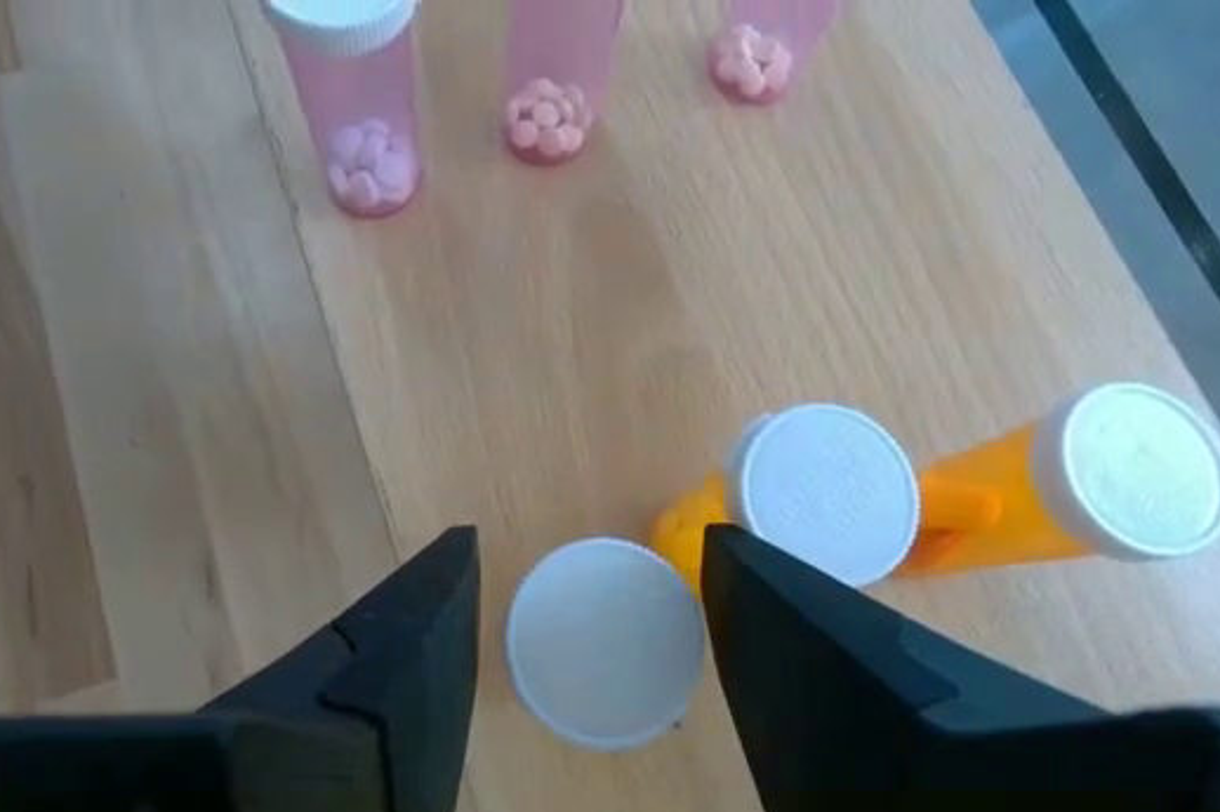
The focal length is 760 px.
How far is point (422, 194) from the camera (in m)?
0.181
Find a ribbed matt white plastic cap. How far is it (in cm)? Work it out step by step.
Location: (1131, 469)
Opposite edges: (1092, 391), (1174, 556)
Apparent span = √((1174 - 1092)² + (556 - 391)²) = 184 px
Real span ≈ 2.6 cm
Distance from the camera = focal length · real span / apparent span = 760 · 2.6 / 184 = 10.7 cm
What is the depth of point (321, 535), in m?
0.302
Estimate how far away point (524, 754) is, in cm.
15.0
